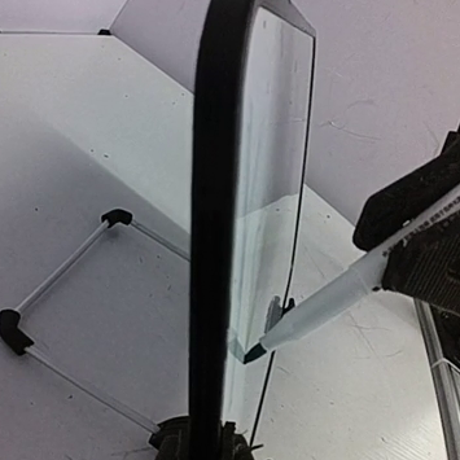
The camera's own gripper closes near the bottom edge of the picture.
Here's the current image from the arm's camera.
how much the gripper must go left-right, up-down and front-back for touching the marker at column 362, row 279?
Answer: 3.8 cm right, 3.0 cm up, 2.7 cm forward
